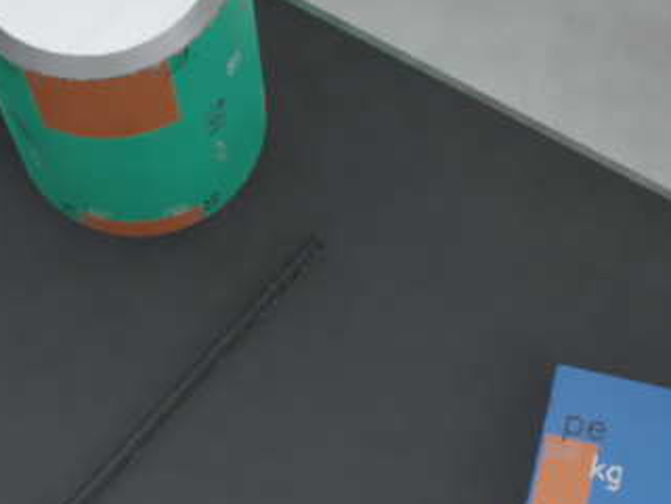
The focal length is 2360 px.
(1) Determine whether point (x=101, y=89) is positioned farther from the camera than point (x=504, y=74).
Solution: no
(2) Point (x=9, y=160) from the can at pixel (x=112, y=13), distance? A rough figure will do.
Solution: Close to 129 millimeters.
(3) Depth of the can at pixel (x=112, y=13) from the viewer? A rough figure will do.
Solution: It's about 506 millimeters away.
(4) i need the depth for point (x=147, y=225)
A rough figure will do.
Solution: It's about 607 millimeters away.
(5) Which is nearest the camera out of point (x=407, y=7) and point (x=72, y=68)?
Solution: Point (x=72, y=68).
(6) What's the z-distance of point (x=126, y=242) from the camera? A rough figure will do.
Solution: 619 millimeters from the camera.
